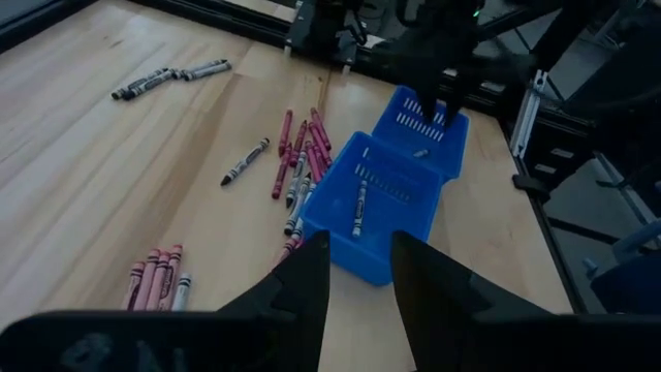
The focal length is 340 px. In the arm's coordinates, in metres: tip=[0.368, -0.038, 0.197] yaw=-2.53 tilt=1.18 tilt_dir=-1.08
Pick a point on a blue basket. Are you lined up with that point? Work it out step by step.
Blue basket: pixel (405, 184)
Spot straight below the gripper: below the picture
Error right in the picture ≈ 0.124 m
Error up in the picture ≈ 0.231 m
Picture right, in the arm's axes = (cos(yaw), sin(yaw)) = (cos(-2.53), sin(-2.53)) = (-0.819, -0.574)
Picture up, in the arm's axes = (-sin(yaw), cos(yaw)) = (0.574, -0.819)
Move = error right · picture right + error up · picture up = 0.124 · (-0.819, -0.574) + 0.231 · (0.574, -0.819) = (0.031, -0.260) m
Target = tip + move = (0.368, -0.038) + (0.031, -0.260) = (0.399, -0.298) m
Length of the move = √(0.031² + (-0.260)²) = 0.262 m
Lined up (within 0.02 m)? 0.262 ≥ 0.02, so no
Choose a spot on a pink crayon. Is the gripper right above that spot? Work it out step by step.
Pink crayon: pixel (161, 267)
Spot straight below the gripper: below the picture
Error right in the picture ≈ -0.107 m
Error up in the picture ≈ 0.091 m
Picture right, in the arm's axes = (cos(yaw), sin(yaw)) = (cos(-2.53), sin(-2.53)) = (-0.819, -0.574)
Picture up, in the arm's axes = (-sin(yaw), cos(yaw)) = (0.574, -0.819)
Move = error right · picture right + error up · picture up = -0.107 · (-0.819, -0.574) + 0.091 · (0.574, -0.819) = (0.140, -0.013) m
Target = tip + move = (0.368, -0.038) + (0.140, -0.013) = (0.508, -0.051) m
Length of the move = √(0.140² + (-0.013)²) = 0.141 m
Lined up (within 0.02 m)? 0.141 ≥ 0.02, so no
